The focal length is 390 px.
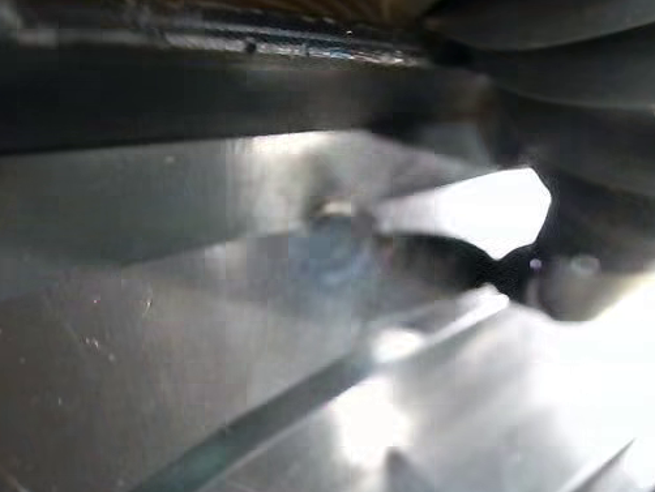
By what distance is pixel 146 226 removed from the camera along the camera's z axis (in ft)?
0.257

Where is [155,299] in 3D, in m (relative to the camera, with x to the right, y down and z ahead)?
(-0.034, 0.011, 0.081)

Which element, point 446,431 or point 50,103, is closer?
point 50,103

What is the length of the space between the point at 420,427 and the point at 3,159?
0.365 ft

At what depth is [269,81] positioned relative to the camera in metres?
0.065

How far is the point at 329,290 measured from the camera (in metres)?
0.095

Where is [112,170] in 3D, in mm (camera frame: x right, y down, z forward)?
(-38, -13, 75)

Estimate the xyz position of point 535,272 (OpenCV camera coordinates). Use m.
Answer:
(0.052, 0.006, 0.094)

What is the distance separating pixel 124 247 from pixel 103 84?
0.101 ft

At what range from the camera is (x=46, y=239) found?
0.072 m

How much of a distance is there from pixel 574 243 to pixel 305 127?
0.059 metres

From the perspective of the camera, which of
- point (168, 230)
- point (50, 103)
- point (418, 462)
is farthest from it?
point (418, 462)

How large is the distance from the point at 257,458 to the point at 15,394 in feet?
0.162

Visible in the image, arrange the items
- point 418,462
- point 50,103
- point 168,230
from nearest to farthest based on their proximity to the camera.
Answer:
point 50,103, point 168,230, point 418,462

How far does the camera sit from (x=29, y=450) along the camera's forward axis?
0.074 metres

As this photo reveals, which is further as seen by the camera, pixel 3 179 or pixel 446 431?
pixel 446 431

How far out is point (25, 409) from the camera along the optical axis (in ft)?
0.240

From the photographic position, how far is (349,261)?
9.7 centimetres

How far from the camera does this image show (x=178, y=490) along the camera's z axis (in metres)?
0.087

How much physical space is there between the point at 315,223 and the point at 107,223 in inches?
1.59

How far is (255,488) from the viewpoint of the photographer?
9.2cm

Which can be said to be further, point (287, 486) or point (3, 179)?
point (287, 486)
